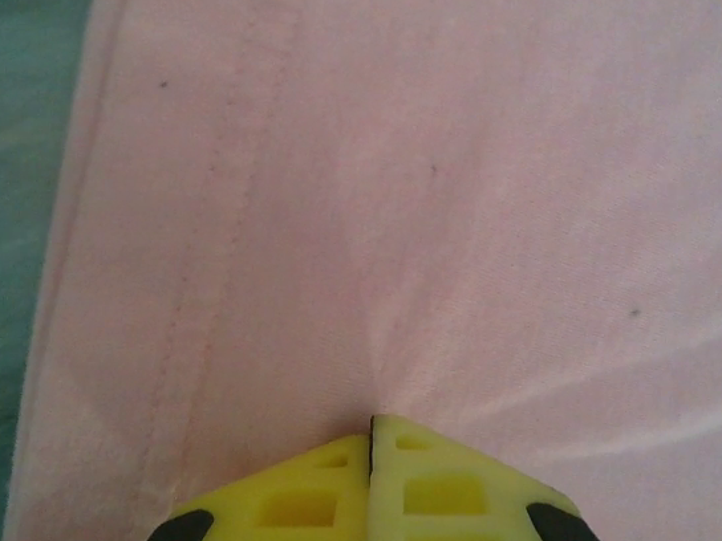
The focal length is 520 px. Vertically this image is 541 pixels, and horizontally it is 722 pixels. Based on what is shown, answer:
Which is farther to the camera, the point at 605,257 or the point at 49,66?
the point at 605,257

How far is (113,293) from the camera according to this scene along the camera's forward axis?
0.079 metres

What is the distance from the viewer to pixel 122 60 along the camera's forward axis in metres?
0.075

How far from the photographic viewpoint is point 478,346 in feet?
0.328

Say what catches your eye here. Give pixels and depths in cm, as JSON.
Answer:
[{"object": "stitched hem", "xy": [198, 280], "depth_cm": 8.2}]

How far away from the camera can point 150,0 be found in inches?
2.96

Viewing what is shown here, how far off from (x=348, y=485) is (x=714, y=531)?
0.110 meters

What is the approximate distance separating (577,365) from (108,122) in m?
0.098

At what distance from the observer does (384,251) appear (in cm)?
9.2

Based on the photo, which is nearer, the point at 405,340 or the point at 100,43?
the point at 100,43

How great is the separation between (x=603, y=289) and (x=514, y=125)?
0.040 meters

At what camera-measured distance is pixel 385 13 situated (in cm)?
8.7

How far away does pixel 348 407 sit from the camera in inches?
3.66

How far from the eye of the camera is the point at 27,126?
72mm

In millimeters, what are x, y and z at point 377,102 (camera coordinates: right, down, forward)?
(3, -29, 88)

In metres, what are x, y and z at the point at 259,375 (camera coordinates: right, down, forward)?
(-0.017, 0.017, 0.086)

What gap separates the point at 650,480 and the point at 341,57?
11.3 cm
